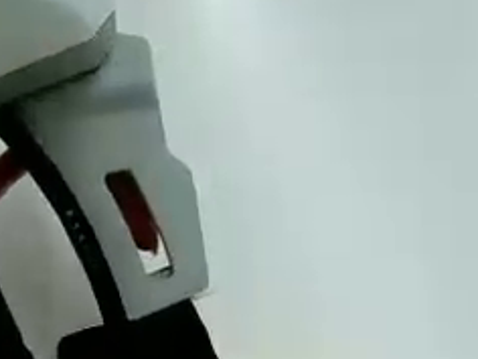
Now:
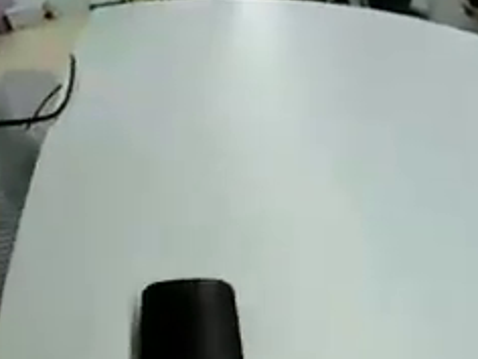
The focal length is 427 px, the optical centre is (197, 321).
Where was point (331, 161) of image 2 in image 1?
[311, 120]
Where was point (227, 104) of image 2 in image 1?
[189, 64]
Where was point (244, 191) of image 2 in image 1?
[216, 174]
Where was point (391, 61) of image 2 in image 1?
out of view
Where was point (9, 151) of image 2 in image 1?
out of view
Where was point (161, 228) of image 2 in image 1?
hidden
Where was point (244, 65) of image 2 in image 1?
[203, 13]
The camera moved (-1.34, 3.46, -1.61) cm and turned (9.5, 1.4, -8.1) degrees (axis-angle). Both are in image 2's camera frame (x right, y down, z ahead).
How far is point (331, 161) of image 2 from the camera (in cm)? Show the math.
In image 1: (311, 120)
Lens distortion: too large to triangulate
Estimated depth: about 24.5 cm
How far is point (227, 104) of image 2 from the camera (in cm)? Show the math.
In image 1: (189, 64)
Lens distortion: too large to triangulate
Estimated depth: about 29.2 cm
